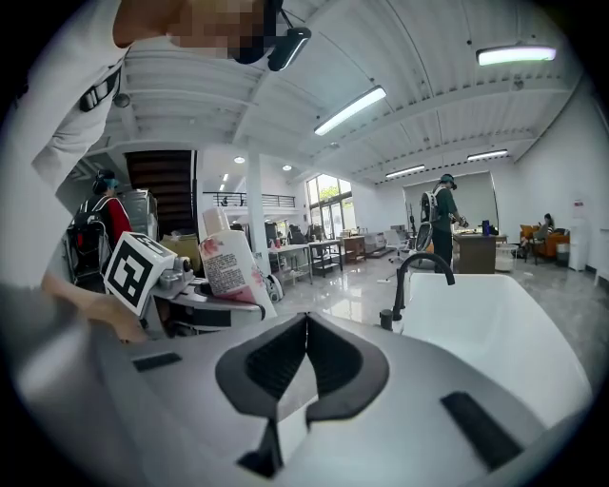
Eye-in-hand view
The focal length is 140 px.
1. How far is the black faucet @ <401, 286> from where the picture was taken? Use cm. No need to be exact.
49
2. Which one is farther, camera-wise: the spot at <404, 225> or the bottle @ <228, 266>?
spot at <404, 225>
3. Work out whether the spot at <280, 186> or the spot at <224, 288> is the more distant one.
spot at <280, 186>
